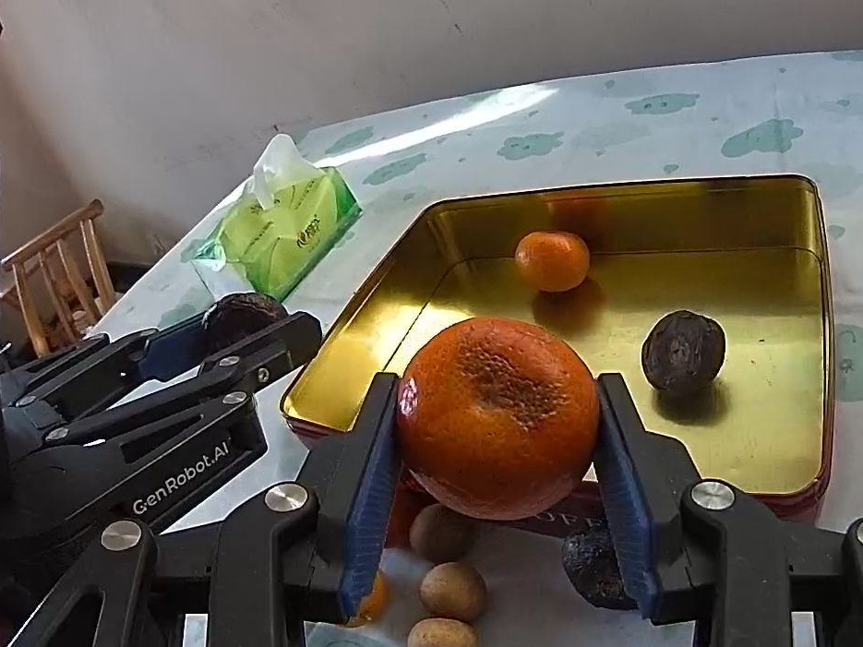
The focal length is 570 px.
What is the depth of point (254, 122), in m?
1.117
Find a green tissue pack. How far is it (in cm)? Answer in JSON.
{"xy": [292, 209], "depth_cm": 44.4}
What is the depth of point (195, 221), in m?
1.574
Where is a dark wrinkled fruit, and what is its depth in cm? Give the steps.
Position in the image: (686, 342)
Opposite edges: (669, 396), (696, 313)
Size in pixels = sqrt((696 - 669)**2 + (396 - 313)**2) = 87 px
Real size ~ 3.7 cm
Depth = focal length * real size / size in pixels = 570 * 3.7 / 87 = 24.2 cm
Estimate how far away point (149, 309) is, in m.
0.524
